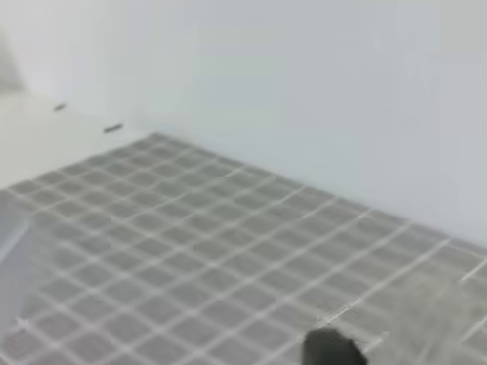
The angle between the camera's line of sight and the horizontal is 23 degrees.
